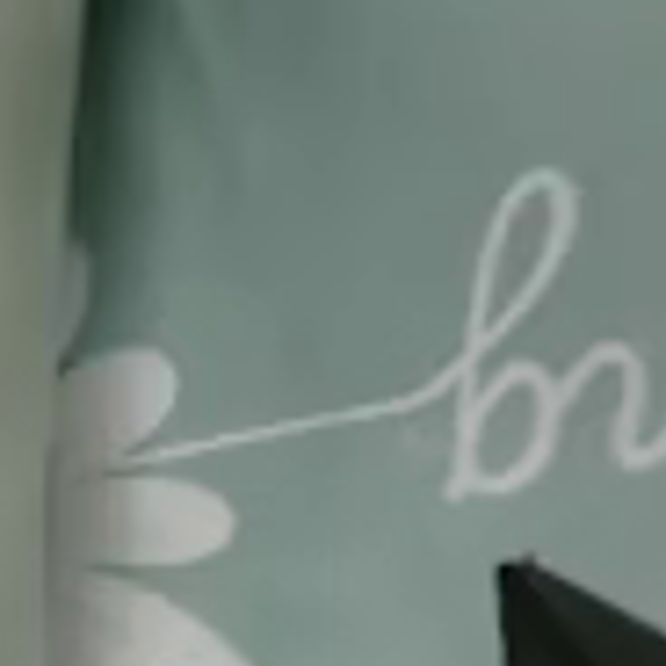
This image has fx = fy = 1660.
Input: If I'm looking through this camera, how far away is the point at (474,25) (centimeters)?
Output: It's roughly 19.7cm from the lens.
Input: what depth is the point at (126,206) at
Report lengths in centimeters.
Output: The point at (126,206) sits about 22.9cm away.
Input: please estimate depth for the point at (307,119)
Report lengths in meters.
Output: 0.211m.
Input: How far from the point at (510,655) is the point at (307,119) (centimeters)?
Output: I'd say 7.0cm.
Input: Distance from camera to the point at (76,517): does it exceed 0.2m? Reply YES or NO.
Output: YES
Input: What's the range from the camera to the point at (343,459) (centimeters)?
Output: Maybe 22.3cm.
